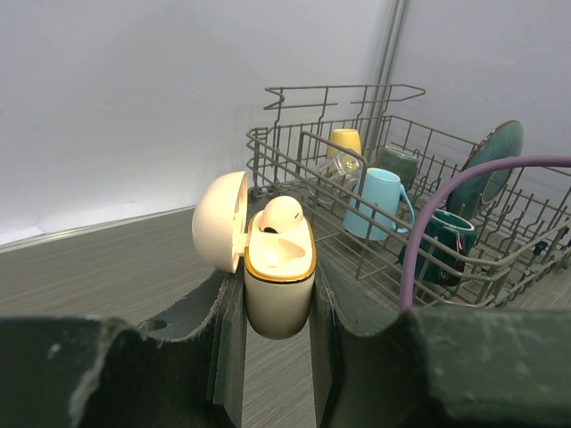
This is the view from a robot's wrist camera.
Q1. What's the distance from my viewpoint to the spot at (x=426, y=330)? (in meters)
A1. around 0.033 m

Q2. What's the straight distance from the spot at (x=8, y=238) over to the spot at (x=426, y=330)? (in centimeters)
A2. around 69.0 cm

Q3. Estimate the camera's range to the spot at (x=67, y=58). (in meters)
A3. around 0.497 m

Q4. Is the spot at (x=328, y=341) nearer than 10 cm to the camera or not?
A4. yes

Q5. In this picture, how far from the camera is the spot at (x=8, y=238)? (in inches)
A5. around 21.7 in

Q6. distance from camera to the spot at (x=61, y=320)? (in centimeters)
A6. around 3.3 cm

